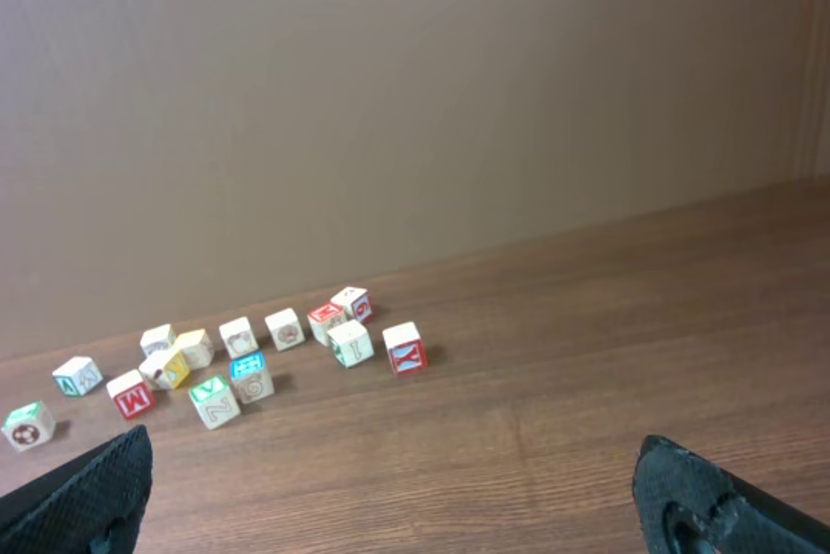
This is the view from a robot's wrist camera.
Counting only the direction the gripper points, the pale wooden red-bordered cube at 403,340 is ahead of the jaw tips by 29.9 centimeters.
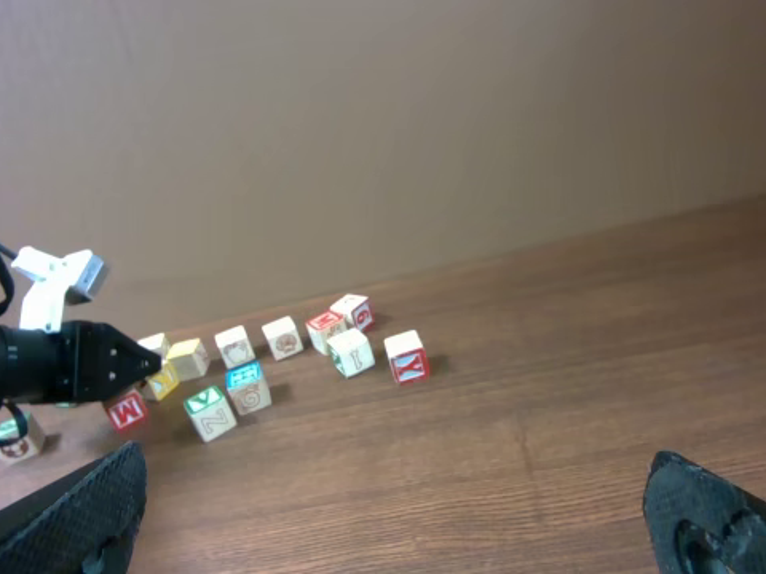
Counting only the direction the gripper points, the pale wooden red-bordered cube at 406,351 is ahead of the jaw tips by 29.9 centimeters.
